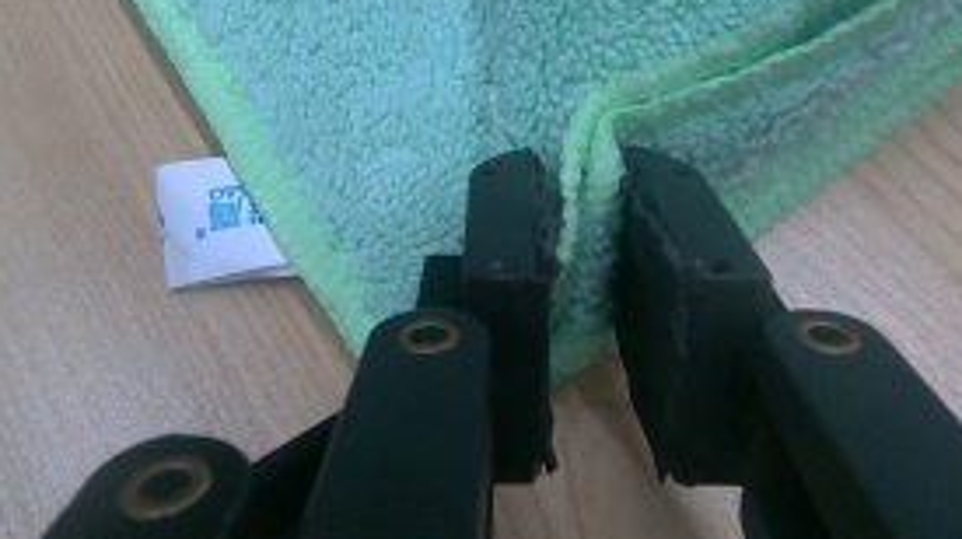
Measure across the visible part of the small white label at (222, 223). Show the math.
Actual span ≈ 2.0 cm
Endpoints: (215, 157), (229, 283)
Apparent span = √((229 − 215)² + (283 − 157)²) = 127 px
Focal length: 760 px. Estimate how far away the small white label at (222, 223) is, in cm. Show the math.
Distance from the camera = focal length × actual span / apparent span = 760 × 2.0 / 127 = 12.0 cm
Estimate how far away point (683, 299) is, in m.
0.071
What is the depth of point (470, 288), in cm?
7.2
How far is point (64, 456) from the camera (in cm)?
11.4
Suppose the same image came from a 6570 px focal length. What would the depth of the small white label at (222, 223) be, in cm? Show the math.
Distance from the camera = focal length × actual span / apparent span = 6570 × 2.0 / 127 = 103.5 cm
